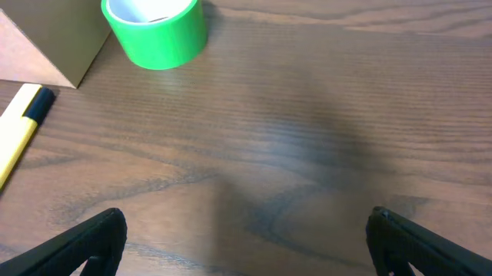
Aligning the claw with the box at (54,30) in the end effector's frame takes 15.7 cm left and 6.7 cm up.
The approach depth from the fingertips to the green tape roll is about 15.3 cm.
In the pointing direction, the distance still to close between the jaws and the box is 14.8 cm.
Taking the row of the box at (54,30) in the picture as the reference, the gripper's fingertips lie below it.
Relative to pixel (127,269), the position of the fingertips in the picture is higher.
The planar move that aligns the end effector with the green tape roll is 7.2 cm left and 6.9 cm up.
